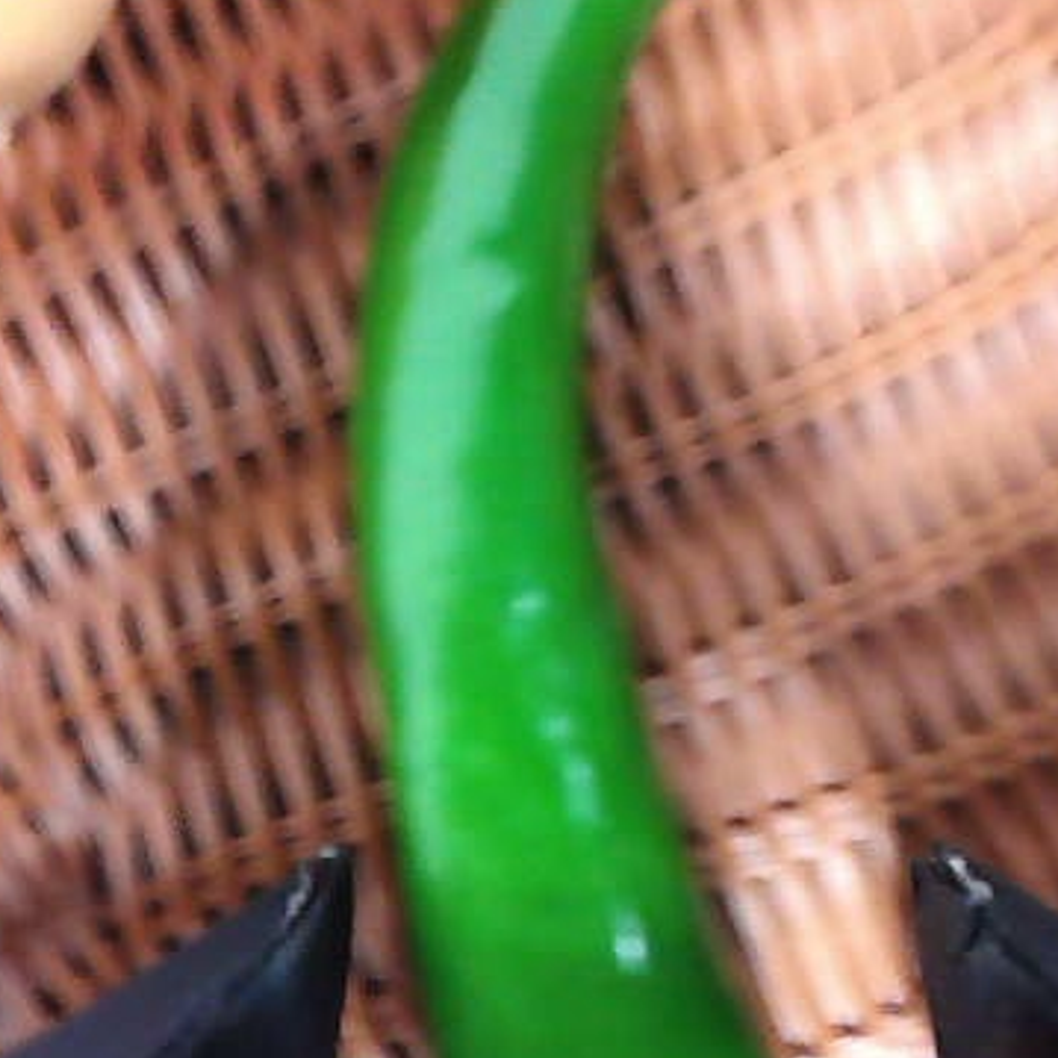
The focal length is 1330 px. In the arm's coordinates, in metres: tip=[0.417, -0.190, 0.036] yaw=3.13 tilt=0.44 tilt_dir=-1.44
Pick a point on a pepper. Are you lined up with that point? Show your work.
Pepper: pixel (531, 770)
Going straight down, the gripper lands at: (637, 894)
Offset right in the image ≈ -0.007 m
Offset up in the image ≈ 0.013 m
Image right, in the arm's axes = (cos(yaw), sin(yaw)) = (cos(3.13), sin(3.13)) = (-1.000, 0.012)
Image up, in the arm's axes = (-sin(yaw), cos(yaw)) = (-0.012, -1.000)
Move = offset right × image right + offset up × image up = -0.007 × (-1.000, 0.012) + 0.013 × (-0.012, -1.000) = (0.007, -0.013) m
Goal = tip + move = (0.417, -0.190) + (0.007, -0.013) = (0.424, -0.203) m
Distance to move = √(0.007² + (-0.013)²) = 0.015 m
Lined up (within 0.02 m)? 0.015 < 0.02, so yes
